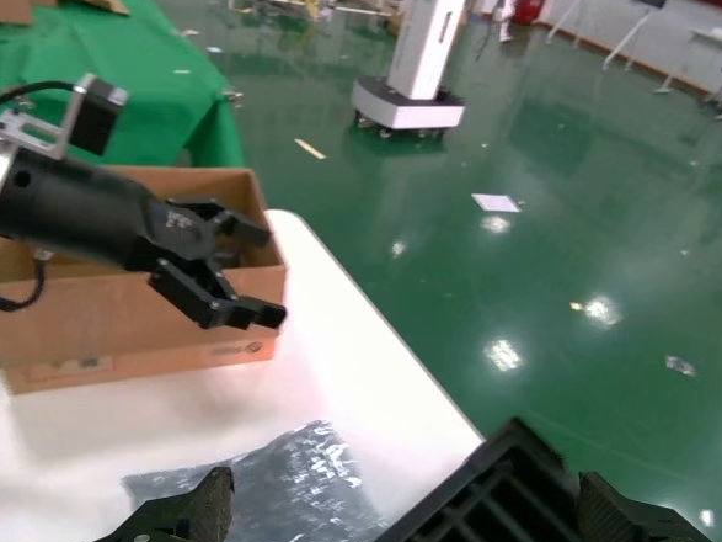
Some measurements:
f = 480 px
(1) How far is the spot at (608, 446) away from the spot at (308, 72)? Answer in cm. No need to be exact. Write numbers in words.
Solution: three hundred forty-one centimetres
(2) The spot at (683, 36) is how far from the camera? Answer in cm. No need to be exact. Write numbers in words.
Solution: six hundred one centimetres
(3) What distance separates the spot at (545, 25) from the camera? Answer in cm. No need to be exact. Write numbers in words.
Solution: seven hundred twenty-three centimetres
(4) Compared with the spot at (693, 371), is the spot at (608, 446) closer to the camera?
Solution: yes
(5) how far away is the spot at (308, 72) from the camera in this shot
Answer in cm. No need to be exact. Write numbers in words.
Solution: three hundred eighty-eight centimetres
